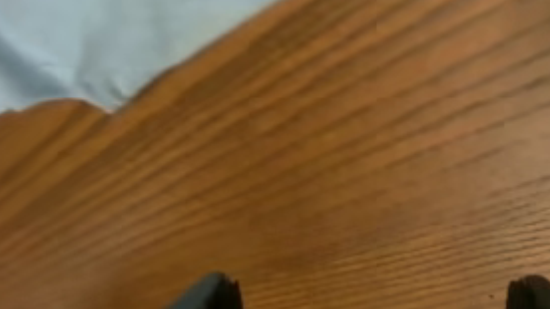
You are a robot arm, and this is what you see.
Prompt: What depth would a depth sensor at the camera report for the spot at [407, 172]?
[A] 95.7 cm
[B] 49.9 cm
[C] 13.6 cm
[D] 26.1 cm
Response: [D]

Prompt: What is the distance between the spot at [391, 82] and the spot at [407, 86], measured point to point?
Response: 0.6 cm

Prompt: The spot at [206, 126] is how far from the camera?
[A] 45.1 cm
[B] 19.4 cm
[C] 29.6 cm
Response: [C]

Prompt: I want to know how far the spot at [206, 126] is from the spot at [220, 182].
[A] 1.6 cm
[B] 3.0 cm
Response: [B]

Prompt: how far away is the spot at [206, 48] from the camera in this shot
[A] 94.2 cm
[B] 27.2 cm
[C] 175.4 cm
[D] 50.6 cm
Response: [B]

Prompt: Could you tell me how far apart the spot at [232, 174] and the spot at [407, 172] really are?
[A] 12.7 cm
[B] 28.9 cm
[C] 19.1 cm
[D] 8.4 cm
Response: [D]

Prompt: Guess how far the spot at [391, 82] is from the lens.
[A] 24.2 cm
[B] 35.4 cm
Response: [A]

